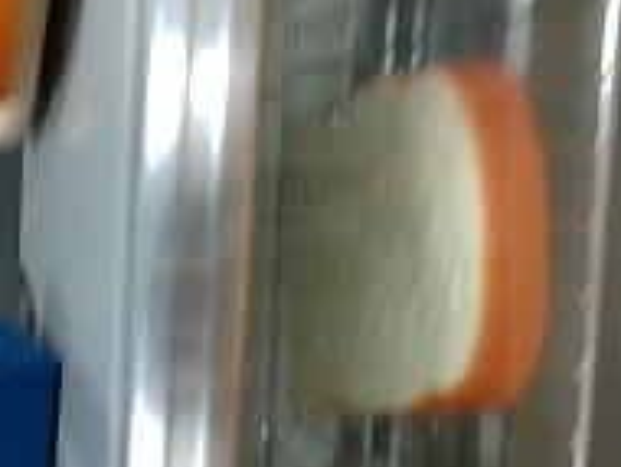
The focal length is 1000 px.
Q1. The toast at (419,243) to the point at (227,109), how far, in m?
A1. Approximately 0.122 m

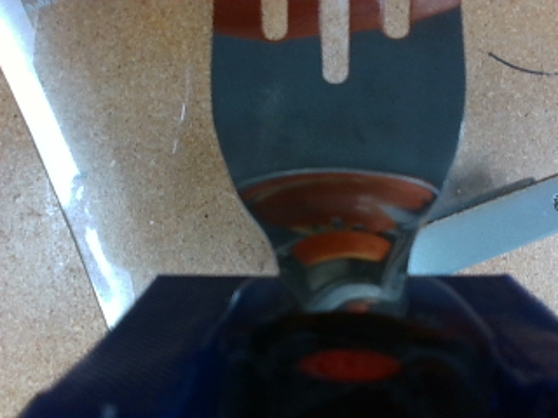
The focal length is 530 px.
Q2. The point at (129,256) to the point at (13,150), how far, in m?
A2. Approximately 0.074 m

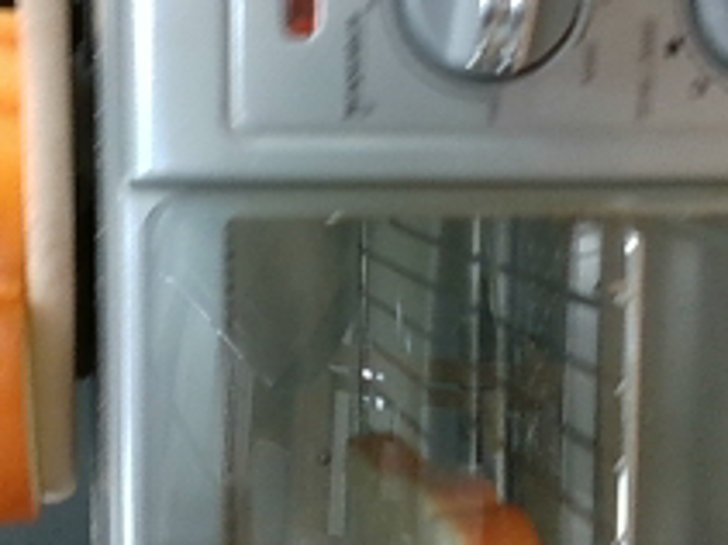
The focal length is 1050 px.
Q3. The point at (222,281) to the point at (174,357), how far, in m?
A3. Approximately 0.020 m

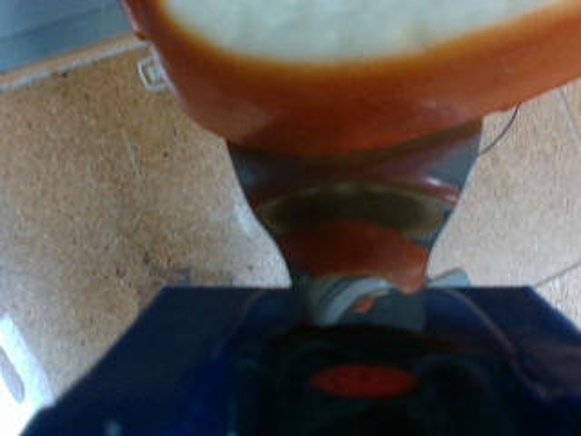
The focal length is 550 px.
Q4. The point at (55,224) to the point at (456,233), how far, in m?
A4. Approximately 0.199 m

